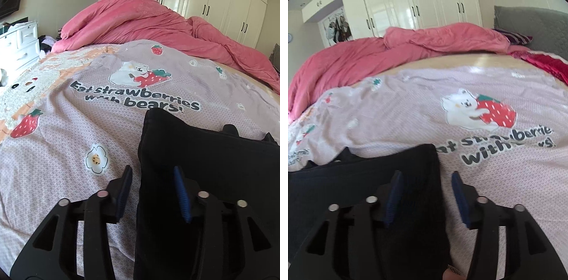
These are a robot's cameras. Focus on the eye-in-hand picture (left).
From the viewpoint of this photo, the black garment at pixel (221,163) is 0.135 meters away.
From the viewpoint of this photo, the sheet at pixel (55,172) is 0.128 meters away.
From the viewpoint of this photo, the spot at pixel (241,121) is 0.222 meters away.
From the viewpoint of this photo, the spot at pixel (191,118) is 0.209 meters away.
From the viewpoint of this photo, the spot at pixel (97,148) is 0.145 meters away.
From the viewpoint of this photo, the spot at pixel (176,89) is 0.255 meters away.
